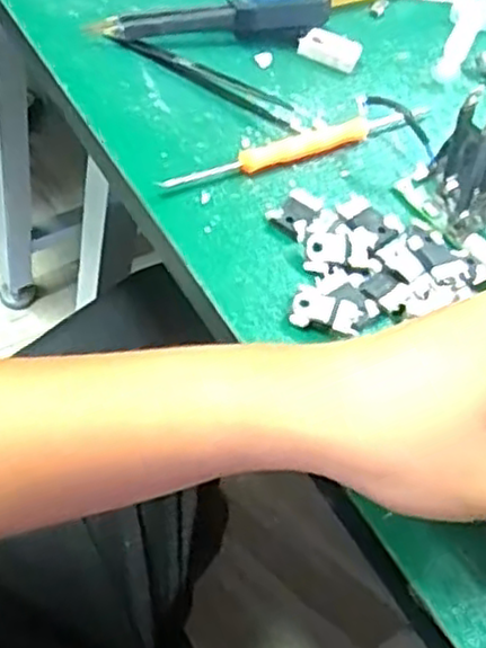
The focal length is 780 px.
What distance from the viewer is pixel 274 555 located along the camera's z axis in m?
1.172

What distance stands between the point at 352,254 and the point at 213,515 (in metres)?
0.709

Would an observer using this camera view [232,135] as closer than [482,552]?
No

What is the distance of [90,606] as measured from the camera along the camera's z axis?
0.495m

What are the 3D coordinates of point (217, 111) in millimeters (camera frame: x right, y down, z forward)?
(-14, -118, 423)

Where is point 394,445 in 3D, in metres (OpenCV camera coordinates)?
(0.046, 0.037, 0.250)

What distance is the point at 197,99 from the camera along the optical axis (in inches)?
16.75

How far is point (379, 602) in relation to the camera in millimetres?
1122

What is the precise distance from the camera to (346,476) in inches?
10.11

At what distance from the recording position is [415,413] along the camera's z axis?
9.85 inches

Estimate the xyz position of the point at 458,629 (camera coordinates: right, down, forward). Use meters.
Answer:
(0.076, 0.108, 0.299)

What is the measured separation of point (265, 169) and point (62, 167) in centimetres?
123.6

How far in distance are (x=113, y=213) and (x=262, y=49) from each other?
0.247 meters

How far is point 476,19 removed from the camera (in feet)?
1.673

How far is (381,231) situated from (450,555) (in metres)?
0.149

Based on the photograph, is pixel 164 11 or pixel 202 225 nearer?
pixel 202 225

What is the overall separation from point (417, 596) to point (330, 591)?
88.1cm

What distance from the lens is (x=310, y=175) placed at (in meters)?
0.410

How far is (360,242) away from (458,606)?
159mm

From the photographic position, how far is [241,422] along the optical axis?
0.256m

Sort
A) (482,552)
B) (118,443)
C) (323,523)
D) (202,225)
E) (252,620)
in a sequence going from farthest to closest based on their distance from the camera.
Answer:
(323,523), (252,620), (202,225), (482,552), (118,443)

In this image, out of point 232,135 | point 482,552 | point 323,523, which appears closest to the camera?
point 482,552

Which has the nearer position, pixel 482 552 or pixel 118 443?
pixel 118 443
